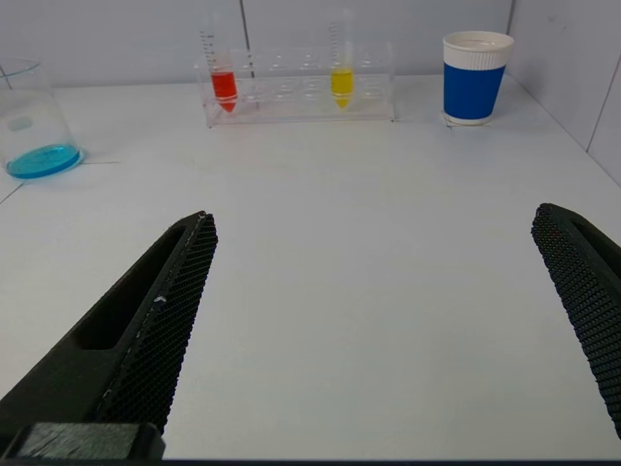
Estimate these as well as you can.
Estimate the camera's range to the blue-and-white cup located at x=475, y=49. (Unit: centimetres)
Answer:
45 centimetres from the camera.
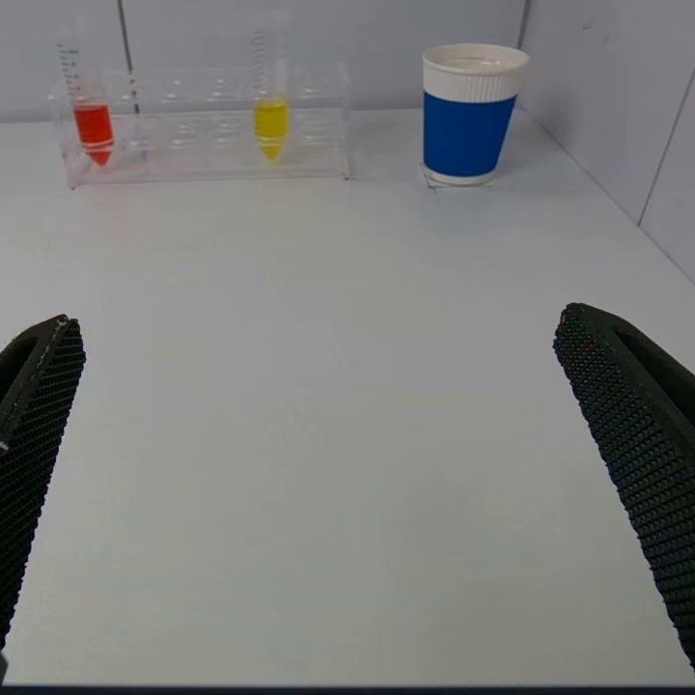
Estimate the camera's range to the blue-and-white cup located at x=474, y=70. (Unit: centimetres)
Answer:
44 centimetres from the camera.
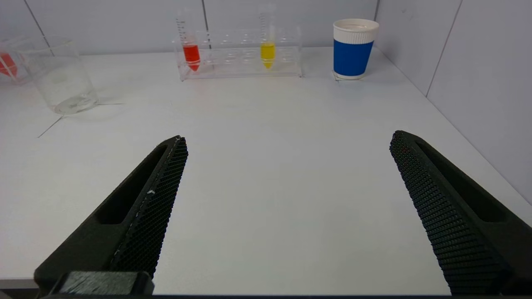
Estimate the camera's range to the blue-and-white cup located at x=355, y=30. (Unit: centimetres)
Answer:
44 centimetres from the camera.
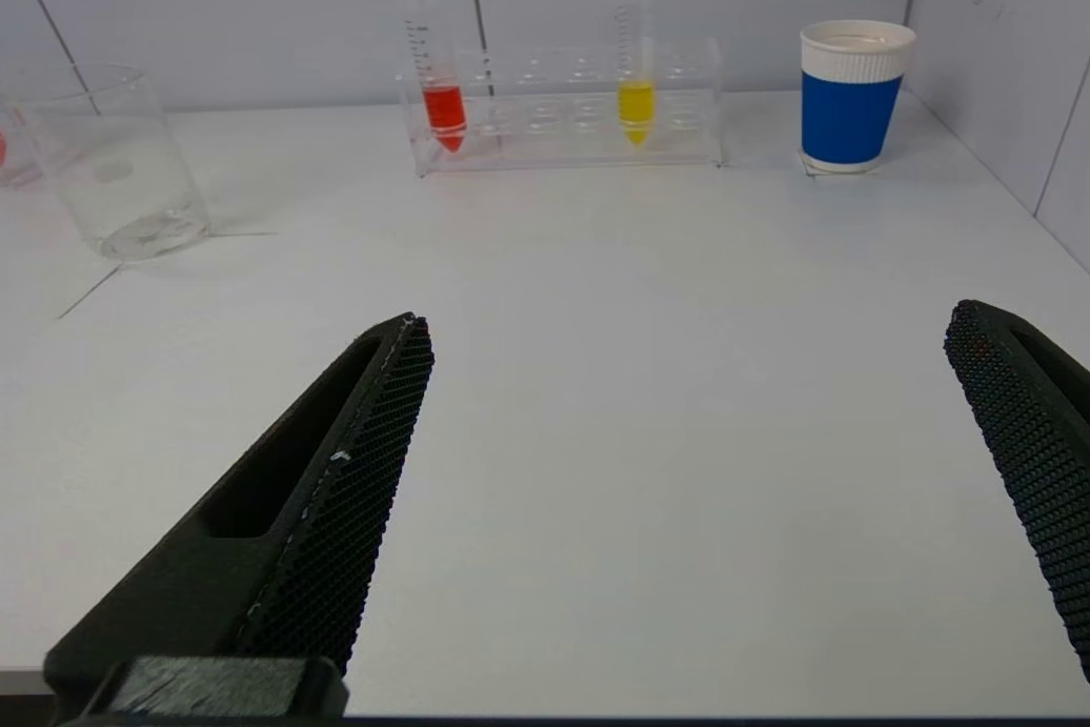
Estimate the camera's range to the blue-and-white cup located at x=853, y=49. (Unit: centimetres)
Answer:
45 centimetres from the camera.
